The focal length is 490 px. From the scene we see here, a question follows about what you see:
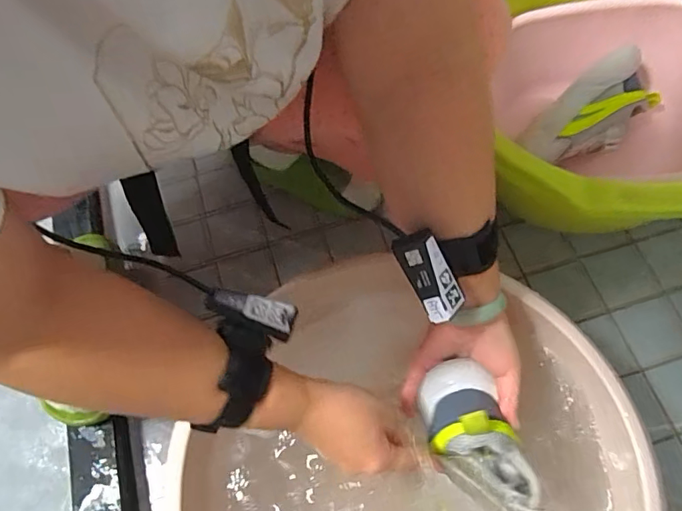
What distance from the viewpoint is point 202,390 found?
32.3 cm

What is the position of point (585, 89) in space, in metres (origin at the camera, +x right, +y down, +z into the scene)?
(0.338, -0.227, 0.685)

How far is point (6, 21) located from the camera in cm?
18.2

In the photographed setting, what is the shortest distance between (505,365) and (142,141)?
1.110 feet

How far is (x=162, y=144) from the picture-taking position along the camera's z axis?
0.29 m

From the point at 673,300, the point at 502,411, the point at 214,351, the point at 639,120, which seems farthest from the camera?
the point at 639,120

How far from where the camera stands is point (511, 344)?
42.1 cm

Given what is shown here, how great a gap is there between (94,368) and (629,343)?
1.979 feet

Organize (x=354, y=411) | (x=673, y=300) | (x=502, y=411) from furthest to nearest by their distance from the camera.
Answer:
(x=673, y=300) > (x=502, y=411) > (x=354, y=411)

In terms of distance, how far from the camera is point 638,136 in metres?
0.72

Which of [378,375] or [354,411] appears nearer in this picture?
[354,411]

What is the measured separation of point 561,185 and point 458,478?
1.056ft

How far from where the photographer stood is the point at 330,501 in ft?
1.44

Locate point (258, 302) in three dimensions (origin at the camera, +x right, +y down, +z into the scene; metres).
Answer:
(-0.064, 0.038, 0.374)

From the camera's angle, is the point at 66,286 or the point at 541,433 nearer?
the point at 66,286

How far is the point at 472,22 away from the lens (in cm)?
34.0

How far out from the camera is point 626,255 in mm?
651

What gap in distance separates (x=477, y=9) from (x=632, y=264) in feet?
1.51

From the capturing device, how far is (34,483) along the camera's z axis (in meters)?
0.59

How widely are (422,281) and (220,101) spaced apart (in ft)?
0.62

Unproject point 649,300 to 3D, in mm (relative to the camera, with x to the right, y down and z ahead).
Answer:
(399, 60, 619)

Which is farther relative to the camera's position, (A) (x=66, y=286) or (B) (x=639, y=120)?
(B) (x=639, y=120)

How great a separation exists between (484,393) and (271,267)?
35.6cm
